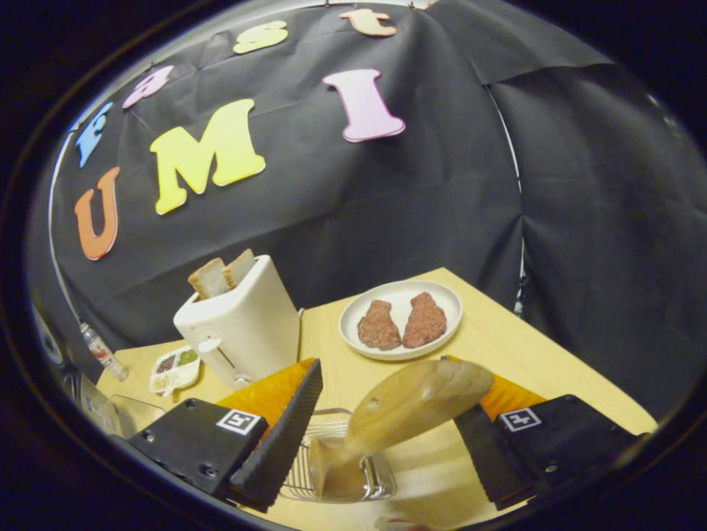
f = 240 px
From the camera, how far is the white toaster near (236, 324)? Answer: about 23.5 centimeters
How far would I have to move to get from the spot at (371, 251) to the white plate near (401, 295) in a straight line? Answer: about 21.2 centimeters
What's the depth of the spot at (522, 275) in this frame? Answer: about 67.7 centimeters
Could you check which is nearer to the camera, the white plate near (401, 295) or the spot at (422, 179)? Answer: the white plate near (401, 295)
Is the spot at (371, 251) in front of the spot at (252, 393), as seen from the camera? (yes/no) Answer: no
